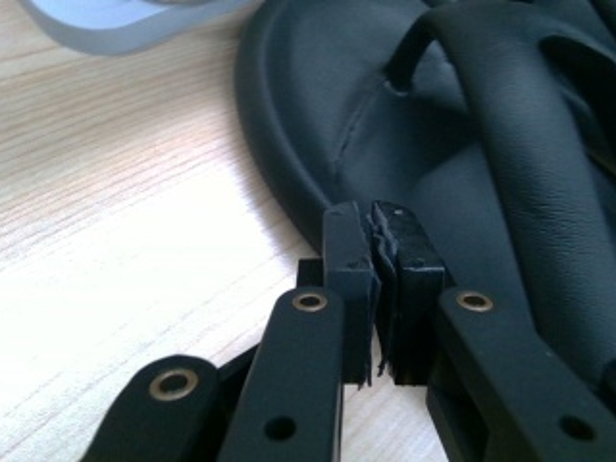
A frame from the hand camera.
So how far away from us is the spot at (282, 124) in this picture in cm? 14
The spot at (168, 372) is how far from the spot at (128, 154) in cm? 10
Tell me the distance from the viewpoint to the spot at (52, 326). Give it in cm. 12
Estimate the real-world distance between the spot at (282, 124) and the spot at (364, 143). Give it in cm. 3
